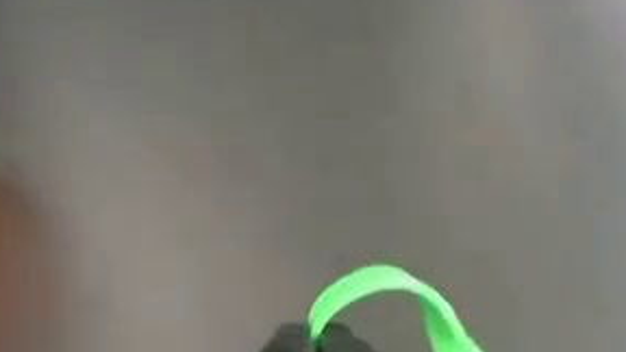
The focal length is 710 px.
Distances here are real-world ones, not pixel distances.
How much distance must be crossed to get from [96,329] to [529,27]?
0.149 metres

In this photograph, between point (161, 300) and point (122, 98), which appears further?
point (122, 98)

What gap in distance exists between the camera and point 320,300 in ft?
0.577

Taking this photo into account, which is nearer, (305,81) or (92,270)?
(92,270)

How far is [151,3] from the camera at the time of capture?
21.5 centimetres

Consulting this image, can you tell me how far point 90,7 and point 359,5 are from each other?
0.268ft

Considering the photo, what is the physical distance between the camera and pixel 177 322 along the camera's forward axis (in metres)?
0.172

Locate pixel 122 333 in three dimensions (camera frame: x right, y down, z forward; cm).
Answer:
(-4.8, 3.9, 17.0)

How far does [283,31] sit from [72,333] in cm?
10.5

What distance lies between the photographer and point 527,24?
0.215 m

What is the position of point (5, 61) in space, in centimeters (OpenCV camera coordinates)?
(-9.2, -3.4, 20.5)

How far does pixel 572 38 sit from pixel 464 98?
3.9 centimetres

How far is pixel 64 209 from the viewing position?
0.605 ft

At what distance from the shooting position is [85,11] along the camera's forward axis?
0.213 metres

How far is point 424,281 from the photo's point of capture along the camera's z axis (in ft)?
0.589

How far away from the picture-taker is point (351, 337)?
0.322ft

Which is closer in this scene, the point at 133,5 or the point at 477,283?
the point at 477,283

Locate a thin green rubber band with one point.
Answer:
(442, 344)
